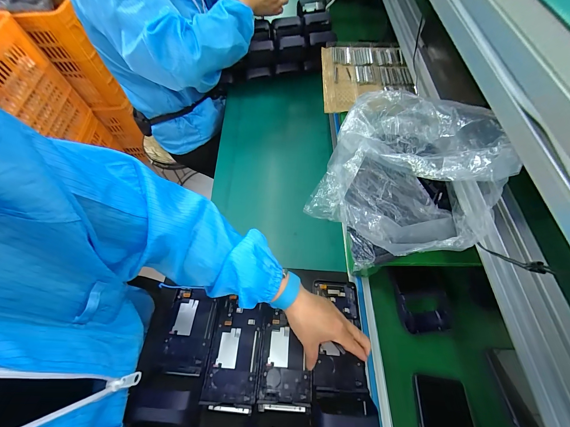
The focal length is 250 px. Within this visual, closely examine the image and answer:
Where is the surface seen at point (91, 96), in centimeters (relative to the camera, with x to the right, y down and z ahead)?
(-91.8, -55.9, 117.4)

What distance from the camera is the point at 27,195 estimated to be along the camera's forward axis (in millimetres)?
162

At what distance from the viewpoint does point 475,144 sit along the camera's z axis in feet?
0.830

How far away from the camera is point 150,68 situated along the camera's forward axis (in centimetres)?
54.6

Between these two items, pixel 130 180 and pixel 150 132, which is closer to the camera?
pixel 130 180

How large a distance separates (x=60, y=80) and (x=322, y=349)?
1490 millimetres

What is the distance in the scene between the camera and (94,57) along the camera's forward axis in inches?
40.65

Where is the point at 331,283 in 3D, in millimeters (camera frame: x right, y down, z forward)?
(87, 128, 457)

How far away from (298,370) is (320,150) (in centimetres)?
55.2

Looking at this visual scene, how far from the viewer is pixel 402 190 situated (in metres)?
0.375

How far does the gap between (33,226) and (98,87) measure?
132.9 cm

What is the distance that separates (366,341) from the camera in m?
0.386

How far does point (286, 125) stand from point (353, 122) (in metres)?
0.452

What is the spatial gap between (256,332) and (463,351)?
1.188ft

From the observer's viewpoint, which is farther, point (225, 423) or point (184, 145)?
point (184, 145)

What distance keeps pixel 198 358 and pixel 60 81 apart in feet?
4.488

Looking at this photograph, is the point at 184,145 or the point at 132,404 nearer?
the point at 132,404

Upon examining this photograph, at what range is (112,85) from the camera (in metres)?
1.141

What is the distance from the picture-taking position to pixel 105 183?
0.806ft

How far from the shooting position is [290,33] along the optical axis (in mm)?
664

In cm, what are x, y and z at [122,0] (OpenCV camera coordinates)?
(-31.8, -41.7, 48.1)

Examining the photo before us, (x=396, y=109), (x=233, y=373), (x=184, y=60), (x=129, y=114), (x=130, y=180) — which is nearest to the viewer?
(x=130, y=180)

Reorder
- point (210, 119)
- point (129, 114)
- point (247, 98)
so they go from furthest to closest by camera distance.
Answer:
point (129, 114) > point (210, 119) > point (247, 98)
